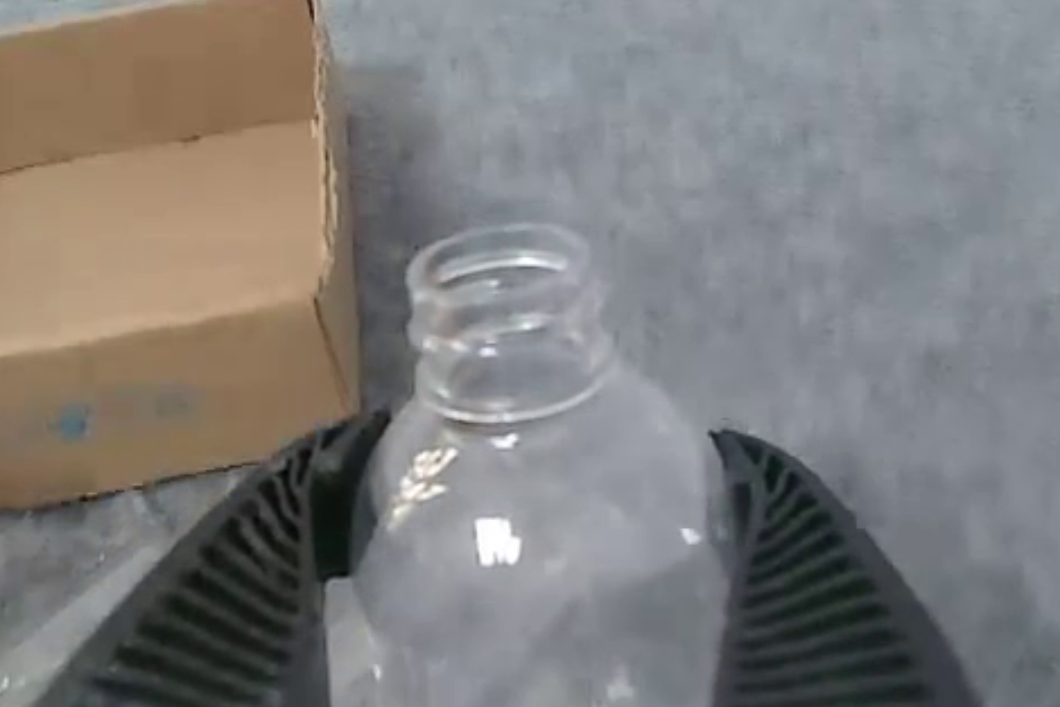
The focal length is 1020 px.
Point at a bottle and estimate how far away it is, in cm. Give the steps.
Location: (543, 577)
Endpoints: (362, 502), (722, 502)
Apparent size = 722 - 362 = 360 px
Actual size ≈ 4.0 cm
Distance from the camera = focal length * actual size / apparent size = 1020 * 4.0 / 360 = 11.3 cm
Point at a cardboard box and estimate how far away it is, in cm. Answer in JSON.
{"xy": [82, 278], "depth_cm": 31.3}
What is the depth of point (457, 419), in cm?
11.4
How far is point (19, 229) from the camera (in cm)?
33.5
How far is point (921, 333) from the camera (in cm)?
26.6
